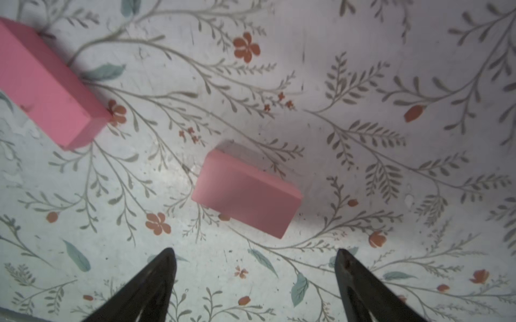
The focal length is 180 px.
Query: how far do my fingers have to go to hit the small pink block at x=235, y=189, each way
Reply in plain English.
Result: 1.2 cm to the left, 2.7 cm up and 2.1 cm forward, relative to the hand.
